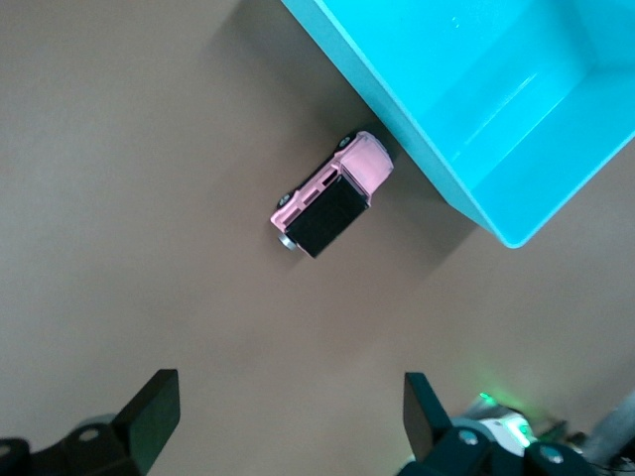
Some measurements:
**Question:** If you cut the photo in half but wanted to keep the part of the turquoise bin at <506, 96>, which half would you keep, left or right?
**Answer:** right

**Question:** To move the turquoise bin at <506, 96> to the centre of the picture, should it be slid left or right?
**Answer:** left

